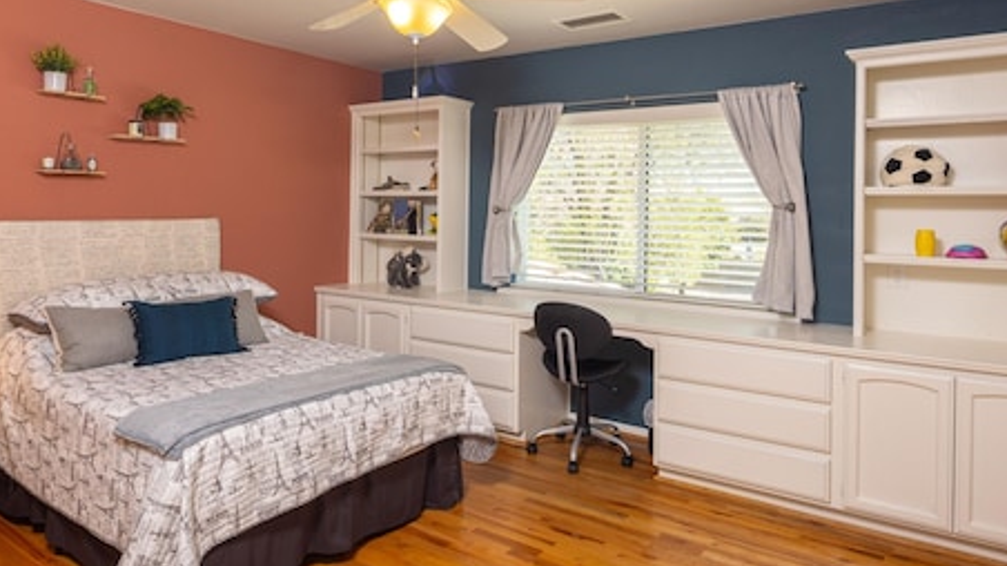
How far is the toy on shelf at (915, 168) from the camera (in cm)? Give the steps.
Edges: (880, 165), (951, 165)
Real size ≈ 33.5 cm
Apparent size = 951 − 880 = 71 px
Focal length ≈ 790 px
Distance from the camera = focal length × real size / apparent size = 790 × 33.5 / 71 = 372.7 cm
